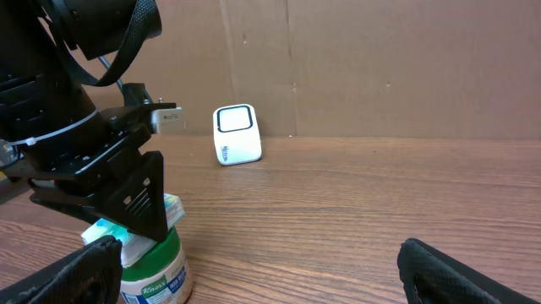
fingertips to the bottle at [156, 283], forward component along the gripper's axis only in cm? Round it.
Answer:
11 centimetres.
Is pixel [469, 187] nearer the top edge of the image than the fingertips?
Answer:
Yes.
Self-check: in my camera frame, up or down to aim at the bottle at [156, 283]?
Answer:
Down.
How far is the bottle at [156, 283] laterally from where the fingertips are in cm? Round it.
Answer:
10 centimetres to the left.
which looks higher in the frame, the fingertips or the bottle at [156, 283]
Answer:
The fingertips.
